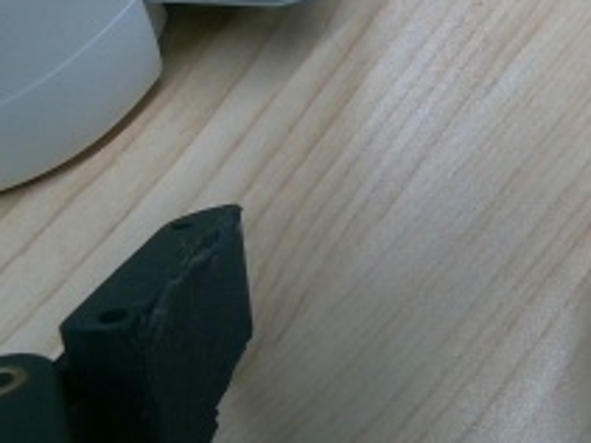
> Depth to the surface at (527, 121), please.
around 120 millimeters
> Please compute the straight-line distance between the surface at (239, 391) and the surface at (527, 121).
around 77 millimeters
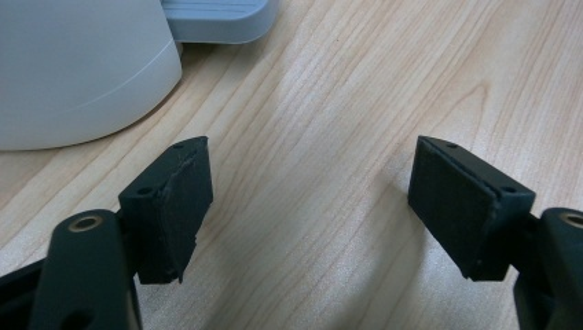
> Depth to the surface at (395, 194), please.
around 107 millimeters
> Please compute the straight-line distance between the surface at (26, 88) and the surface at (217, 289).
around 82 millimeters
